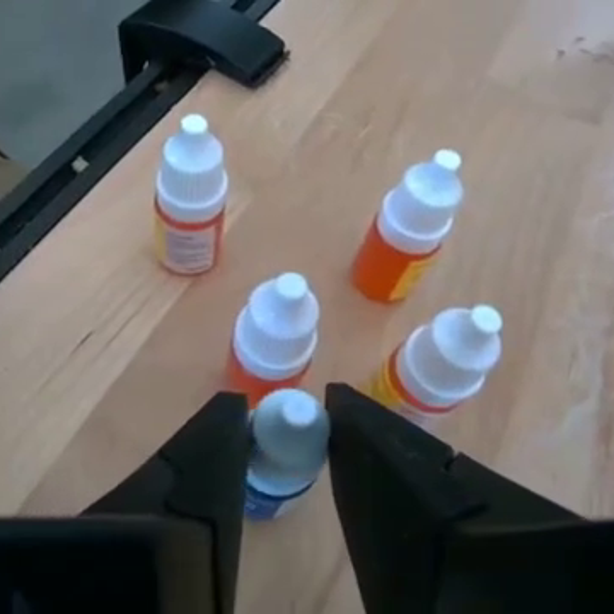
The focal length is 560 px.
The width across the bottle at (x=413, y=220) works out to 1.7 cm.
The z-distance from the camera to the white cap at (x=277, y=318) is 10.8 cm.
